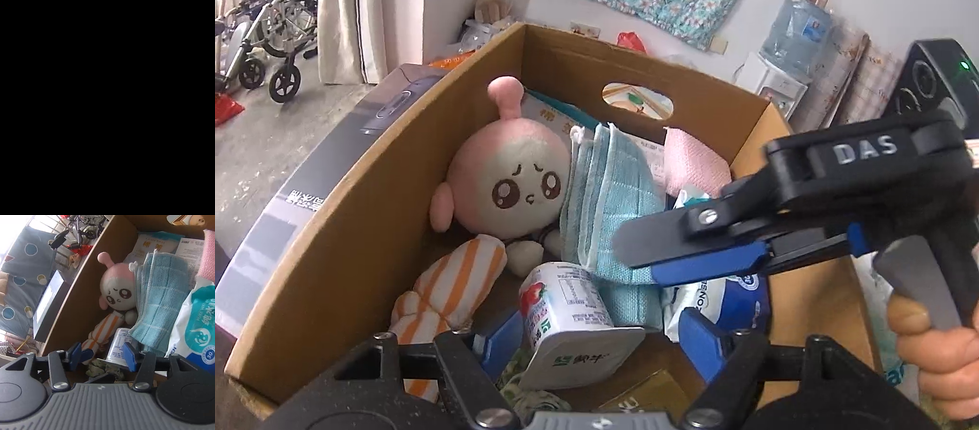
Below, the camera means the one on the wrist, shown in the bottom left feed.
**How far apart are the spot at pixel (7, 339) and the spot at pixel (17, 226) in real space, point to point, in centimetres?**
206.3 cm

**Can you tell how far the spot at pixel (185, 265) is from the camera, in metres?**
0.177 m

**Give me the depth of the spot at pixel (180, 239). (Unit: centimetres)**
21.4 cm

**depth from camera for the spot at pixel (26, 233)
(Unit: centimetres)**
162.4 cm

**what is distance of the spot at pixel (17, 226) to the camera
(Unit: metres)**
1.661 m

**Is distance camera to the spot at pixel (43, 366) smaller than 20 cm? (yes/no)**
yes

